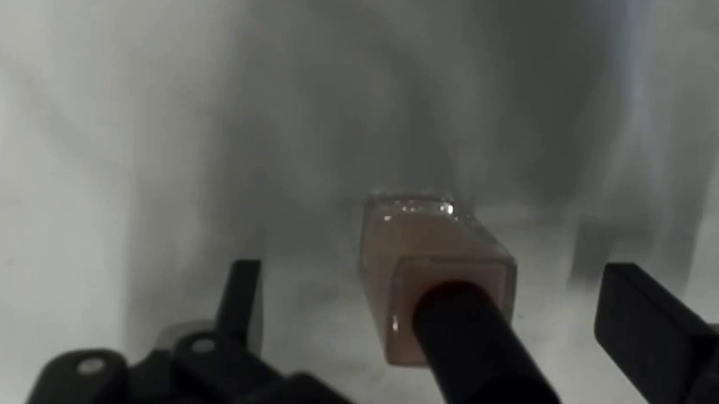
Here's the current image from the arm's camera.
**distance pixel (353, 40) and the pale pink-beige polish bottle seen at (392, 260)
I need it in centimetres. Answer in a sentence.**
The pale pink-beige polish bottle seen at (392, 260) lies at a distance from pixel (353, 40) of about 5.7 centimetres.

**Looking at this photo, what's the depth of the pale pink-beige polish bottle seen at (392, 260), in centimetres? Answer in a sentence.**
Judging by eye, the pale pink-beige polish bottle seen at (392, 260) is 13.6 centimetres from the camera.

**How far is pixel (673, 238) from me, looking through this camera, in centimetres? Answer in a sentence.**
The camera sees pixel (673, 238) at a depth of 18.4 centimetres.

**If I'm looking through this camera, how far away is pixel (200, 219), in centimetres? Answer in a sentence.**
The depth of pixel (200, 219) is 16.5 centimetres.

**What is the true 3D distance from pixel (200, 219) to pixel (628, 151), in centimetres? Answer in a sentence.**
From pixel (200, 219) to pixel (628, 151) it is 11.5 centimetres.

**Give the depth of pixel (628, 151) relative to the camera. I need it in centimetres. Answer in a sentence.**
From the lens, pixel (628, 151) is about 17.4 centimetres away.

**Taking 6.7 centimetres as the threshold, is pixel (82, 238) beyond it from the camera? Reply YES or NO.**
YES

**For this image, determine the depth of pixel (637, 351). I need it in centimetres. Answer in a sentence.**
Judging by eye, pixel (637, 351) is 14.7 centimetres from the camera.

